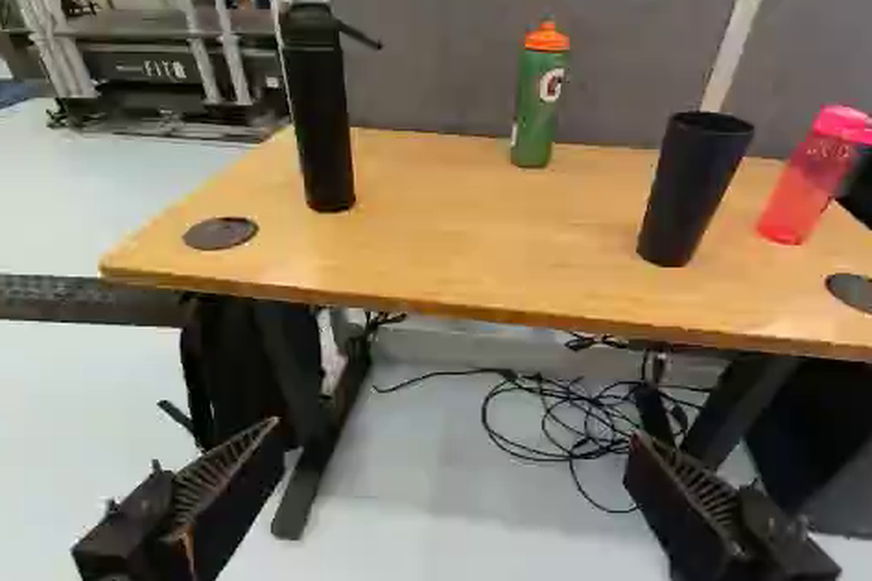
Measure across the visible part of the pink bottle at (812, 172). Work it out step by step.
True span: about 7.2 cm
Edge pixels: (792, 156), (836, 192)
Span in the image = sqrt((836 - 792)^2 + (192 - 156)^2) = 57 px
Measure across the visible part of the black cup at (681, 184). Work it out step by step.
True span: about 7.6 cm
Edge pixels: (656, 173), (718, 201)
Span in the image = sqrt((718 - 656)^2 + (201 - 173)^2) = 68 px
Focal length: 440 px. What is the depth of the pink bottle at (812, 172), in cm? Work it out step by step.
Distance = focal length * true span / span in the image = 440 * 7.2 / 57 = 55.6 cm
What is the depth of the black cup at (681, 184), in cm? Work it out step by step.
Distance = focal length * true span / span in the image = 440 * 7.6 / 68 = 49.2 cm
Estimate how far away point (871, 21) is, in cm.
74.4
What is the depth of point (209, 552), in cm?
12.7
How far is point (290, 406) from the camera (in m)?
0.95
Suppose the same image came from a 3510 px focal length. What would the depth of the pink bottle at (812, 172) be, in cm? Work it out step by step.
Distance = focal length * true span / span in the image = 3510 * 7.2 / 57 = 443.4 cm
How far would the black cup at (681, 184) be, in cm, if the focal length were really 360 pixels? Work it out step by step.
Distance = focal length * true span / span in the image = 360 * 7.6 / 68 = 40.2 cm
